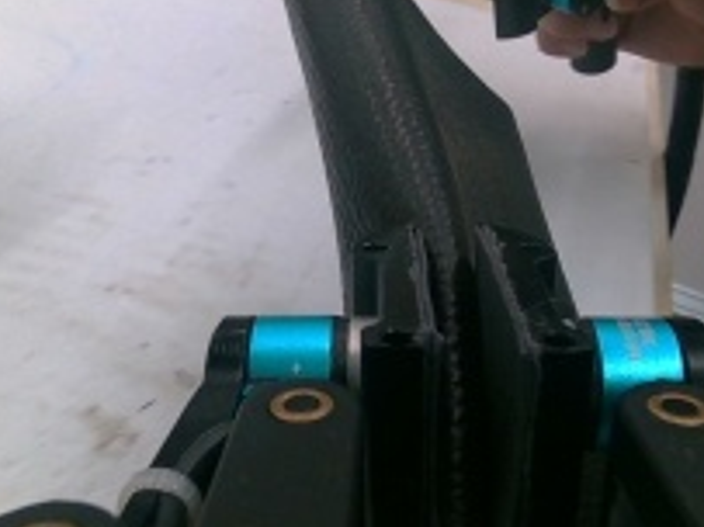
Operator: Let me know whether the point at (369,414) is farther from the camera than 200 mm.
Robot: No
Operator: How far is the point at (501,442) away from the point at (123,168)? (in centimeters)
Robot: About 28.7 cm
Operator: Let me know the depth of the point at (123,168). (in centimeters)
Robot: About 34.3 cm
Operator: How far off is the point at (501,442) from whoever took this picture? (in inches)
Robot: About 3.6 in
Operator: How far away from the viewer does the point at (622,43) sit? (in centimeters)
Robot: About 37.5 cm
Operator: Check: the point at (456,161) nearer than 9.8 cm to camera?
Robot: No
